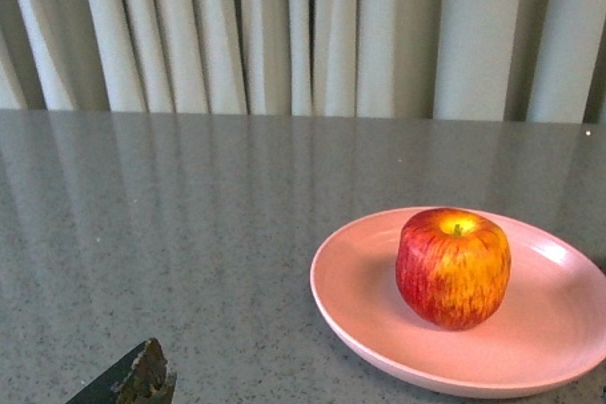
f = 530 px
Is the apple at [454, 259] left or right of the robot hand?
right
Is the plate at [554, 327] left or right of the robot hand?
right
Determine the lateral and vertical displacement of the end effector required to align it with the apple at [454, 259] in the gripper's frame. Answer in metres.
right by 0.060 metres and down by 0.091 metres
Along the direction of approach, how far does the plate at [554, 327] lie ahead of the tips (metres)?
0.180 metres
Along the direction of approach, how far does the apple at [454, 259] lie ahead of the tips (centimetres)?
17.3 centimetres
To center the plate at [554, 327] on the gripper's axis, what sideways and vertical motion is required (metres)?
right by 0.131 metres and down by 0.147 metres
